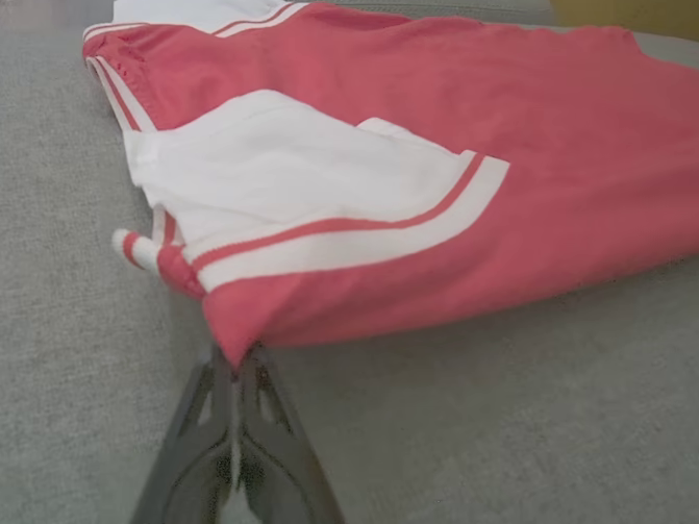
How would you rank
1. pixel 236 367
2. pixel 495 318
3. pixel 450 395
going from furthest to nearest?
pixel 495 318
pixel 450 395
pixel 236 367

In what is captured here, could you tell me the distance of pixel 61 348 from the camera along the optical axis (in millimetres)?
133

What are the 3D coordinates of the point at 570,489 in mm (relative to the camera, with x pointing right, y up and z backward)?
(64, -67, -156)

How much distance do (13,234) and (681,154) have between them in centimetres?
27.9

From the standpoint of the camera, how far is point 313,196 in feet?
0.561

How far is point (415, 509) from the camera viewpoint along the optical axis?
136 mm

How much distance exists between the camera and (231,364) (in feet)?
0.302

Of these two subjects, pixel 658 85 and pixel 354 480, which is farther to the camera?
pixel 658 85

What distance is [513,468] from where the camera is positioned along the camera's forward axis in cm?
15.4

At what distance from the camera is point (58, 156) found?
0.191 m

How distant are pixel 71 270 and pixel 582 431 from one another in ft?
0.562

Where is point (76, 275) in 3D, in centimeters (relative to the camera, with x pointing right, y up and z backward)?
(-8.8, -0.4, -15.2)

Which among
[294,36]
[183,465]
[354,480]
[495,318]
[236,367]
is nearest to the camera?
[183,465]

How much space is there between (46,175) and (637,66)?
382 mm

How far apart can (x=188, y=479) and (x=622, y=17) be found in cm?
81.5

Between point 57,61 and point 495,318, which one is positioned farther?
point 57,61

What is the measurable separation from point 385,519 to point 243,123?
14.3cm

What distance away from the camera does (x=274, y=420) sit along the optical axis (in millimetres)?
84

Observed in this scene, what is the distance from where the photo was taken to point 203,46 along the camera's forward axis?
26.3 centimetres

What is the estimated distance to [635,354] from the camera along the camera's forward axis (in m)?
0.200

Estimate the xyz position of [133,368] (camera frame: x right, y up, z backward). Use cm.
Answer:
(-6.1, -3.1, -13.6)

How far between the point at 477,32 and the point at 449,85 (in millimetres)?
109
